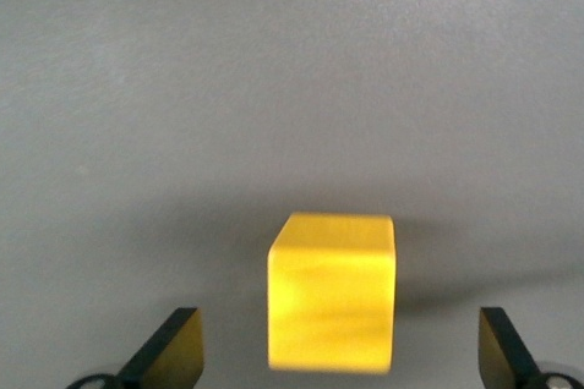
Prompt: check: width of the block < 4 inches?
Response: Yes.

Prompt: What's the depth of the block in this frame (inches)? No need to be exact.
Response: 7 inches.

